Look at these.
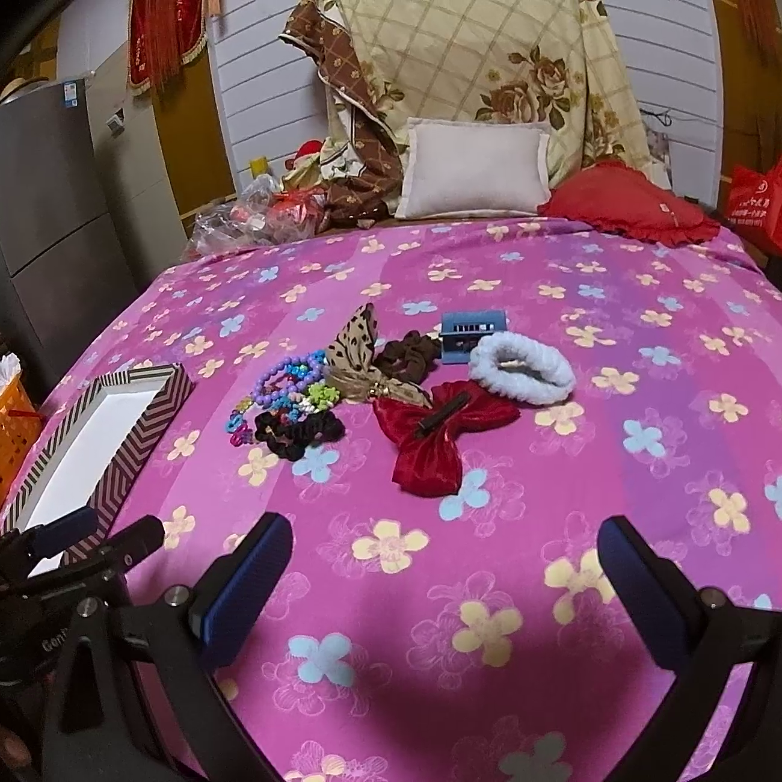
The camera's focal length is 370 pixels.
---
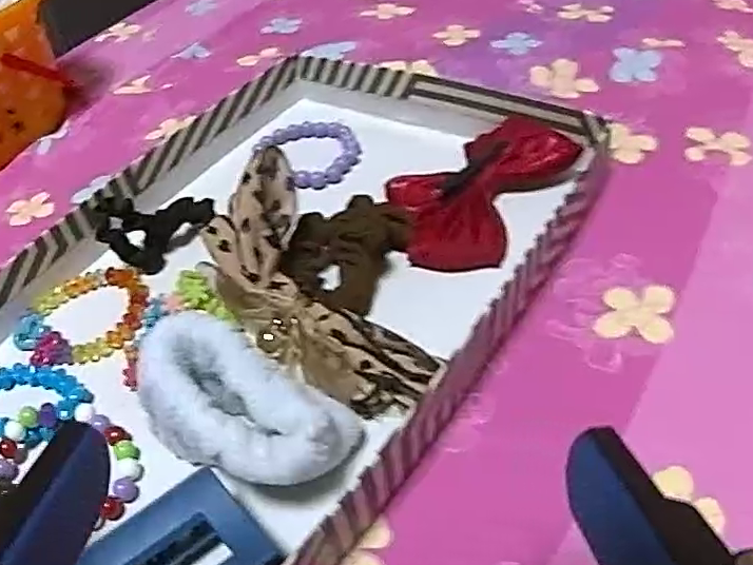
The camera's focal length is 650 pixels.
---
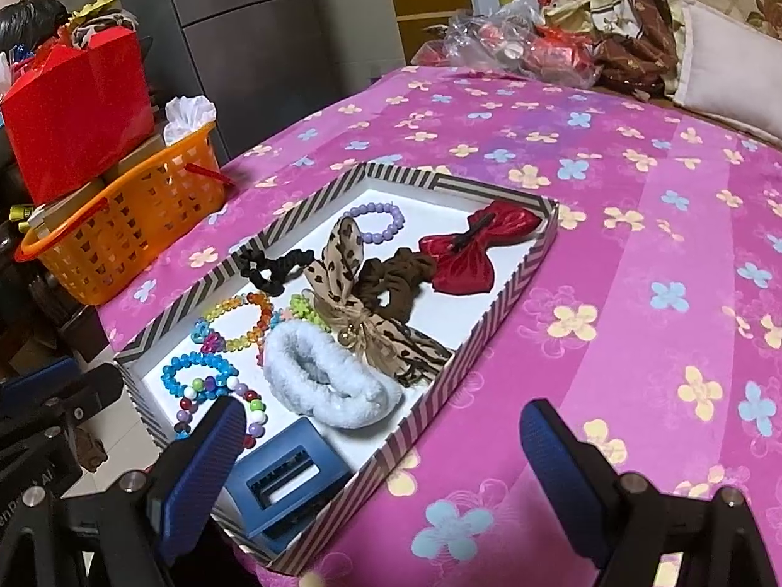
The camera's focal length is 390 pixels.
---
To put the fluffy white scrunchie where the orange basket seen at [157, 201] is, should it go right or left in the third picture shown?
left
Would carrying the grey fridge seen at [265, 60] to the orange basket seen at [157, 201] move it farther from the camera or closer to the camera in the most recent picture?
closer
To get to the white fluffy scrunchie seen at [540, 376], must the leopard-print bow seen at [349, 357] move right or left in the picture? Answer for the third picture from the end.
right
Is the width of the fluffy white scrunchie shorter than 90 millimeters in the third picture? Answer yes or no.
yes
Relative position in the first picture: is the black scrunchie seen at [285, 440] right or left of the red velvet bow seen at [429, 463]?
left
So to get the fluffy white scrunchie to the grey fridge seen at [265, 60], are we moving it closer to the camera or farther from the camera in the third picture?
farther
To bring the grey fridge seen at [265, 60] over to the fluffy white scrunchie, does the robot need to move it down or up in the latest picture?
down
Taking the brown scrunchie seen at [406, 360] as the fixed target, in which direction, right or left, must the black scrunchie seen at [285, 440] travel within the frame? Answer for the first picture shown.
right
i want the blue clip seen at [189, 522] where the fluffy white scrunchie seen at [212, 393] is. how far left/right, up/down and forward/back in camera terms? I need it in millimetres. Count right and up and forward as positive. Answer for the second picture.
+3, +38, +34
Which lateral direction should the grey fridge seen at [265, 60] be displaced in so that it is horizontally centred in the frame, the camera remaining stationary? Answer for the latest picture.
right
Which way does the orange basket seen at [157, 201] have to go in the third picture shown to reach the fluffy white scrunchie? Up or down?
down
